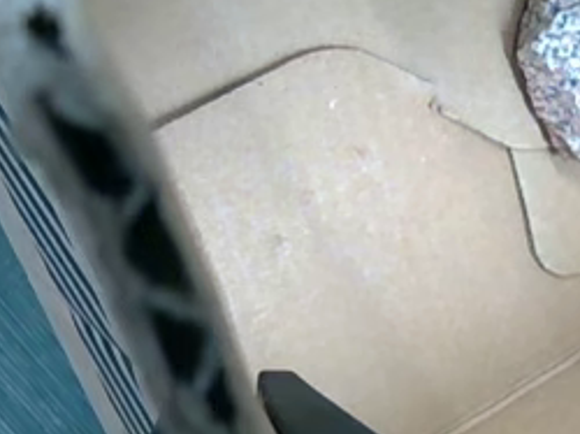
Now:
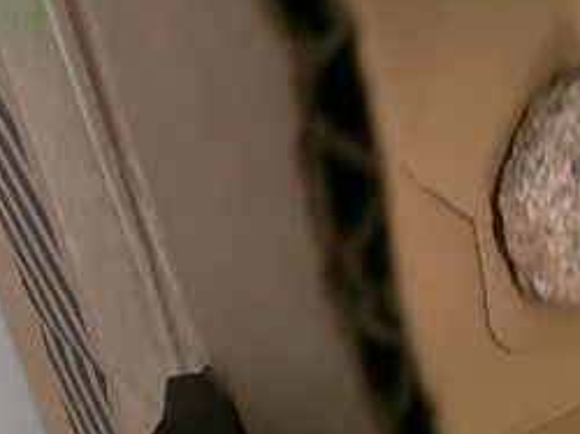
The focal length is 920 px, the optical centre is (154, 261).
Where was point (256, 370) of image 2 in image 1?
moved
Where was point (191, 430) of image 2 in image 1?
on the gripper
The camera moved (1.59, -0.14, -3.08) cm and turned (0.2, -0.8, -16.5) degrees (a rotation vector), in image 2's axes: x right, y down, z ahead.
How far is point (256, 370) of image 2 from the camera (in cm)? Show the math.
Match in image 1: it moved, so can't triangulate
Depth by eye ~ 8.4 cm
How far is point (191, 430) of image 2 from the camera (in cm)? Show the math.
Match in image 1: it moves with the camera, so can't triangulate
Depth by eye ~ 8.6 cm
